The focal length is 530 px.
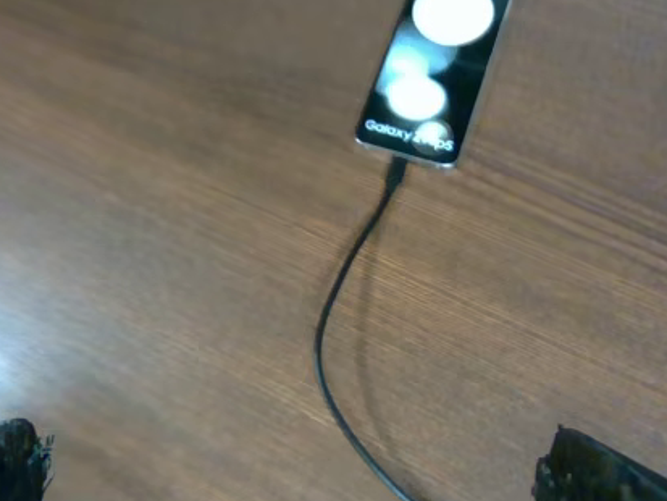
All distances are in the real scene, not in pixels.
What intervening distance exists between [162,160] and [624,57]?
33.2 centimetres

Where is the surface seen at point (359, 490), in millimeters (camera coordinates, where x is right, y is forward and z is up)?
(14, 299, -137)

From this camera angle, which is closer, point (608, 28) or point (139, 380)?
point (139, 380)

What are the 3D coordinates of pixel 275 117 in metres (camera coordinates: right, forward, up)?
(-0.043, 0.378, 0.096)

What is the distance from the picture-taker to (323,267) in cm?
34.1

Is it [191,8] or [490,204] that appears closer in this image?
[490,204]

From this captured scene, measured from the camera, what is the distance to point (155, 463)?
30.7 centimetres

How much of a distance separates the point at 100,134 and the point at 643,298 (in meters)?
0.381

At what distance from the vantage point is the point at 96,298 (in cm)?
34.1

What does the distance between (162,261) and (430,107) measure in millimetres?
212

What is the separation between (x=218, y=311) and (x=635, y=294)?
0.840ft

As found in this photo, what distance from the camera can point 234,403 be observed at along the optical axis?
12.46 inches

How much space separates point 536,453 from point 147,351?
241 millimetres

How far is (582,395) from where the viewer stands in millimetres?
311

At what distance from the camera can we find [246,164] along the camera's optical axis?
36.7 cm

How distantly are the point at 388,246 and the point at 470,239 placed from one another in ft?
0.172

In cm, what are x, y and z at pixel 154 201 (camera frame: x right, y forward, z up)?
(-12.7, 36.2, 3.5)

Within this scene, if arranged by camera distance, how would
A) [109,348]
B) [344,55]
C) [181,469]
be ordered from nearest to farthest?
[181,469] < [109,348] < [344,55]

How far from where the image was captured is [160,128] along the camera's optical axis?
0.381 m

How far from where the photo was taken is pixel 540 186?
351 millimetres

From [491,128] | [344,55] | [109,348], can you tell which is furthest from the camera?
[344,55]

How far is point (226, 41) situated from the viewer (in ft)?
1.317
